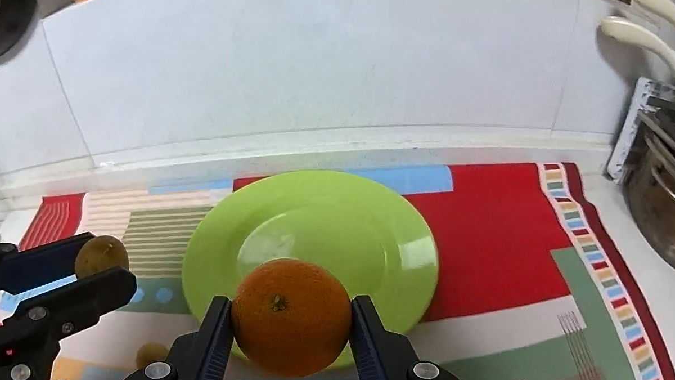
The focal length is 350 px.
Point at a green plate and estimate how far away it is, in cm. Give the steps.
Location: (340, 222)
Edges: (190, 240), (437, 256)
Size in the image = √((437 − 190)² + (256 − 240)²) = 248 px
Real size ≈ 22.1 cm
Depth = focal length × real size / size in the image = 350 × 22.1 / 248 = 31.2 cm
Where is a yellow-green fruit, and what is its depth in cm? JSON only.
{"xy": [103, 252], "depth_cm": 13.6}
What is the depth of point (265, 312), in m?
0.103
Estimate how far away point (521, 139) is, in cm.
34.6
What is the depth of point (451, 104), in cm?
33.3
